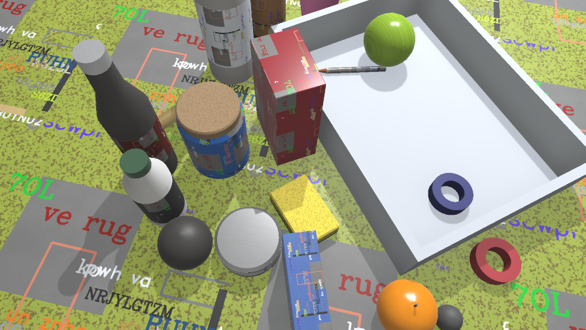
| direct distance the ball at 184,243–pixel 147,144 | 12.9 centimetres |
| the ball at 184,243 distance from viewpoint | 46.1 centimetres |
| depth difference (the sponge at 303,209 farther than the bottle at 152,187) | 8.3 centimetres |
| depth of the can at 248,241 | 49.4 centimetres |
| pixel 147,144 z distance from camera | 48.3 centimetres |
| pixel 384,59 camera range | 62.4 centimetres |
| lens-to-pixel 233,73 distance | 62.5 centimetres |
